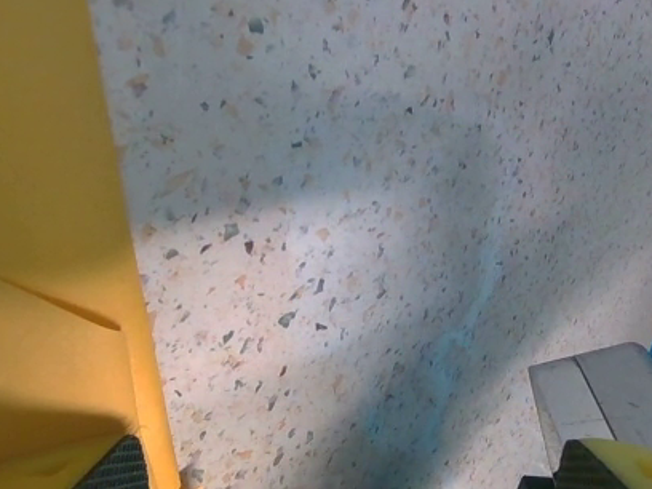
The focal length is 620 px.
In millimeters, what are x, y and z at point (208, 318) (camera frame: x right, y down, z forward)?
(-19, 12, 104)

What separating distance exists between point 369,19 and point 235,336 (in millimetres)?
61

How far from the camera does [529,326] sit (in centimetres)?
24.1

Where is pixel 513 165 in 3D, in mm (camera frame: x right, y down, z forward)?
(55, -23, 180)

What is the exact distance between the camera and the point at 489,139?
162 mm

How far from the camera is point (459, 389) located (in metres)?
0.205

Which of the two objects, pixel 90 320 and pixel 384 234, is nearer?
pixel 90 320

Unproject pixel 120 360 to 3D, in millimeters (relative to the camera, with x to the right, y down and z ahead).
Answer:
(-29, 17, 90)

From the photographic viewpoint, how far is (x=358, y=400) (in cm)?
15.4

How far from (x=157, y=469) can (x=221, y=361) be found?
0.020 metres

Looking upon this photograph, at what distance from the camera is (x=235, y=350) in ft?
0.368

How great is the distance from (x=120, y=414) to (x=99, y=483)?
1.2cm

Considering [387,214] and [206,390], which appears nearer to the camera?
[206,390]

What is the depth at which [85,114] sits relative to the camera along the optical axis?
0.075 meters

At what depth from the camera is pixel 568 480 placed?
9.1 cm

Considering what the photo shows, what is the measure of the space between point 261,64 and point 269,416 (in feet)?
0.230

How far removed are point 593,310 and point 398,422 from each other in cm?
18.5

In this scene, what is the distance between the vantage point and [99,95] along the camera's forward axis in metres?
0.076

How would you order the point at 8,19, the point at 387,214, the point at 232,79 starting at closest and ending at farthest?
the point at 8,19 < the point at 232,79 < the point at 387,214

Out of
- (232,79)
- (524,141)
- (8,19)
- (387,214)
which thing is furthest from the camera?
(524,141)

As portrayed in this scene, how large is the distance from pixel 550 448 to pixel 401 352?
4.9 cm

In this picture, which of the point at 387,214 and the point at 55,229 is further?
the point at 387,214

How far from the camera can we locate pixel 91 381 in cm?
8.6
